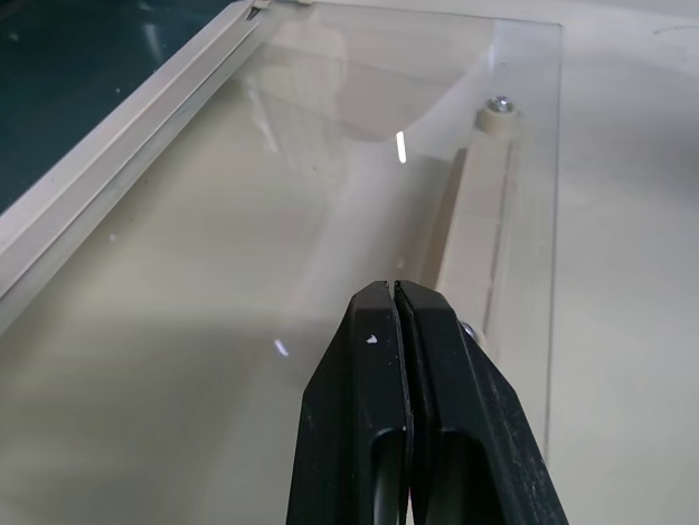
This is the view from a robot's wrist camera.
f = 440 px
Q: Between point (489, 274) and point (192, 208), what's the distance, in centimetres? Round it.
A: About 12 cm
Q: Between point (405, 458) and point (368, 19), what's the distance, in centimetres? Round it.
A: About 30 cm
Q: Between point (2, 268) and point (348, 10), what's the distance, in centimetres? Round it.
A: About 27 cm
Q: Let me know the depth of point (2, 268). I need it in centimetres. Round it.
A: About 13 cm
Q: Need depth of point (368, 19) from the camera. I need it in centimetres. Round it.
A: About 30 cm
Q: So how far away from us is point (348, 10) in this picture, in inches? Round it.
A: About 12 in
